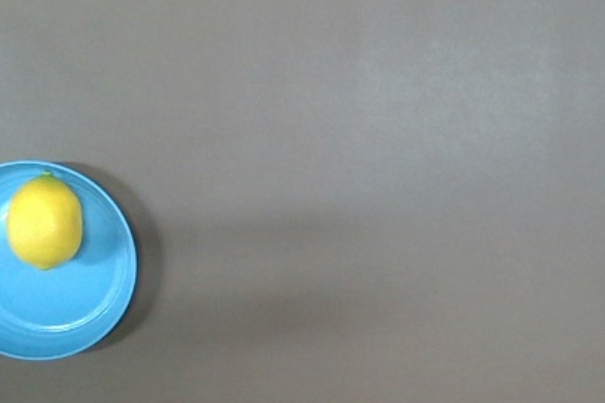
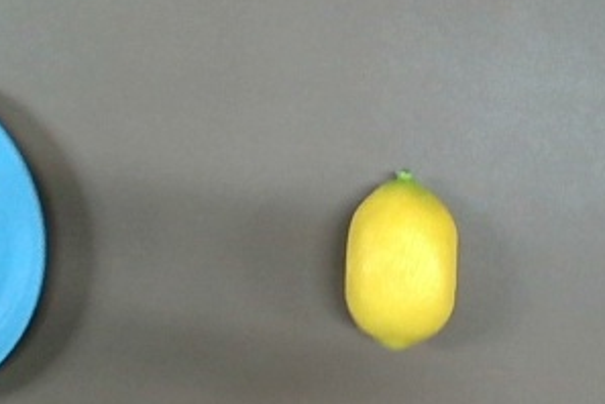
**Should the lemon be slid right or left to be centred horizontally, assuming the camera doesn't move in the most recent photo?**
left

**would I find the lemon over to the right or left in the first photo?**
left

